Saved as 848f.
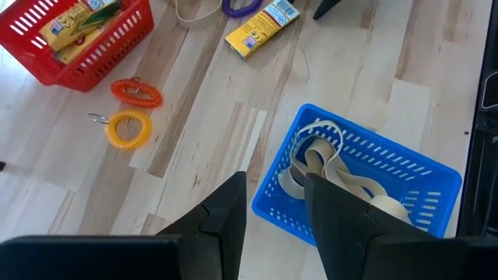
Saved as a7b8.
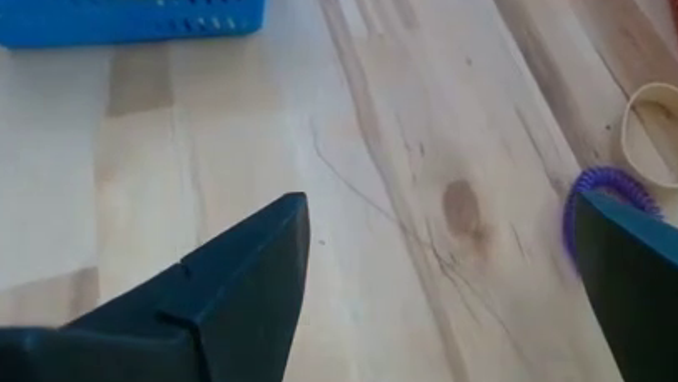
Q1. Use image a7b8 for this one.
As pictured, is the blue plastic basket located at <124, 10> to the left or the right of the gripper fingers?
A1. left

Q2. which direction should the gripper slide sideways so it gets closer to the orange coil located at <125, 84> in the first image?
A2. left

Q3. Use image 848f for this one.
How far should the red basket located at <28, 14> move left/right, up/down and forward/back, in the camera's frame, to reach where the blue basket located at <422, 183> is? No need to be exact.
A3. right by 433 millimeters, down by 192 millimeters and back by 49 millimeters

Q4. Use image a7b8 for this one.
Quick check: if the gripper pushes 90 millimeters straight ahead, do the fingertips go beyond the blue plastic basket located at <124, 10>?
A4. no

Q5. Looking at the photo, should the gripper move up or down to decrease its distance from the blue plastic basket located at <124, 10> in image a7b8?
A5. up

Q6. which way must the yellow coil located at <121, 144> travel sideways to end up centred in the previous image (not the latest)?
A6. right

